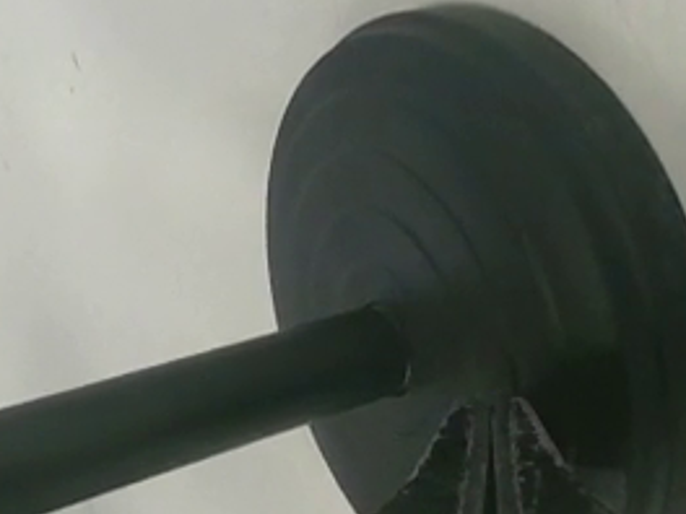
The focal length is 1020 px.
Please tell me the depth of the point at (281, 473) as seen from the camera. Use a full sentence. Seen from the camera, the point at (281, 473) lies at a depth of 28.7 cm.
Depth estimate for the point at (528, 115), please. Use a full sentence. The camera sees the point at (528, 115) at a depth of 15.0 cm.
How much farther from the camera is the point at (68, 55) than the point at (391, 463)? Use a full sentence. The distance from the camera to the point at (68, 55) exceeds that to the point at (391, 463) by 17.2 cm.
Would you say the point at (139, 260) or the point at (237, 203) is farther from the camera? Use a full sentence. In terms of distance to the camera, between the point at (139, 260) and the point at (237, 203) the larger belongs to the point at (139, 260).
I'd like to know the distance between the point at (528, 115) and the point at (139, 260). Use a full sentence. In the real scene, the point at (528, 115) and the point at (139, 260) are separated by 22.1 cm, point to point.
